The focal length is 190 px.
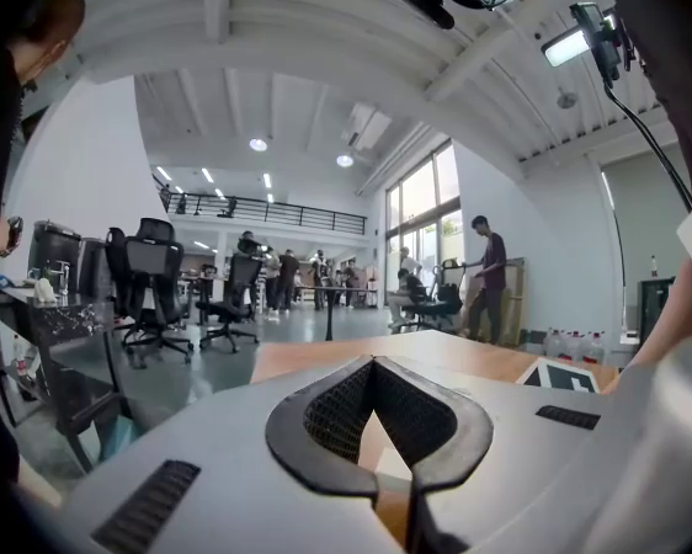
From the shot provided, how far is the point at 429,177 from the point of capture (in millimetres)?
4135

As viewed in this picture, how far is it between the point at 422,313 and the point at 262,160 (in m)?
6.684

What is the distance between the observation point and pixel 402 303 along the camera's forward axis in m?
2.920

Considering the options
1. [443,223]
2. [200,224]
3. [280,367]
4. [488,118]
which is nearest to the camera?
[280,367]

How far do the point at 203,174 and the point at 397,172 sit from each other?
22.948 feet

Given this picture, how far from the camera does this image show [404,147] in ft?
12.982

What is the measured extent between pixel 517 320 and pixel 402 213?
4.314 m

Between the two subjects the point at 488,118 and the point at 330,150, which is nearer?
the point at 488,118

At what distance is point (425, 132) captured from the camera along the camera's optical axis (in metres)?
3.317

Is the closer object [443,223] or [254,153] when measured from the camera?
[443,223]

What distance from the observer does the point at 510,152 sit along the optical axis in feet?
5.245

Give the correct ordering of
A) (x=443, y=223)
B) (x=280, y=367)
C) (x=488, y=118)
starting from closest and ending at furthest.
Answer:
(x=280, y=367) < (x=488, y=118) < (x=443, y=223)

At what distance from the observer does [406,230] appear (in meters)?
4.969

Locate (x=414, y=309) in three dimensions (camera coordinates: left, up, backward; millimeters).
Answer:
(-1020, -503, -2666)

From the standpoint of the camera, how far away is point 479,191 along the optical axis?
8.474 ft

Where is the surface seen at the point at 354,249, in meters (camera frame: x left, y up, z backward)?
(-0.265, 0.941, -6.252)

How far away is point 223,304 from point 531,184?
419.5 cm

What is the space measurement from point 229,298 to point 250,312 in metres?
0.300

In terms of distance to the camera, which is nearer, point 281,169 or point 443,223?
point 443,223

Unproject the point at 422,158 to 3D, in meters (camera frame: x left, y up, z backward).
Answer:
(-2.048, 3.264, -4.244)

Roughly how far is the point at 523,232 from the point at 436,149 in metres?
3.270

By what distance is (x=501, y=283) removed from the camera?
1730 millimetres

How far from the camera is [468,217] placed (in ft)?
9.312
